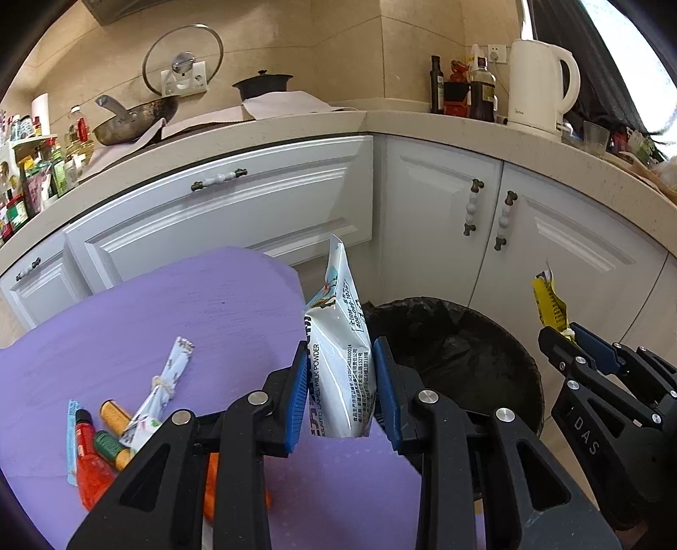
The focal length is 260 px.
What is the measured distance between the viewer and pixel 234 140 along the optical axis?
0.451 metres

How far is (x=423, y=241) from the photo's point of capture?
0.617 meters

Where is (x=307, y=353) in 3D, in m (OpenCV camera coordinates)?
(-0.015, 0.030, 0.110)

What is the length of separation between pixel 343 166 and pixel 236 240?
309 mm

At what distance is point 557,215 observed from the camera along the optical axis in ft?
0.988

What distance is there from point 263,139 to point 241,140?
5.0 cm

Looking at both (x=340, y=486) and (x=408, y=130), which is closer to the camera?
(x=340, y=486)

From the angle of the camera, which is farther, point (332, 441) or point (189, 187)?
point (189, 187)

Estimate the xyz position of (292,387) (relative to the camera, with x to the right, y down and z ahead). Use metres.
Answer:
(-0.017, 0.036, 0.085)

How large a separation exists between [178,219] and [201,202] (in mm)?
60

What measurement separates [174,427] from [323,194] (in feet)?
1.977

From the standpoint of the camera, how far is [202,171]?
425 mm

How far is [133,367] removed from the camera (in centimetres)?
18.0

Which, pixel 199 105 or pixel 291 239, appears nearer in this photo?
pixel 291 239

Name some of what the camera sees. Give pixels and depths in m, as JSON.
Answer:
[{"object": "black-lined bin", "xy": [466, 360], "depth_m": 0.328}, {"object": "white milk-powder pouch", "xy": [341, 339], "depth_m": 0.112}, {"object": "purple table", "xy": [169, 305], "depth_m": 0.250}]

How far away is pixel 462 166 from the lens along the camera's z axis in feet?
1.419

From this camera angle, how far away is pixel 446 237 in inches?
21.52

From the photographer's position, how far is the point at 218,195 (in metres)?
0.471
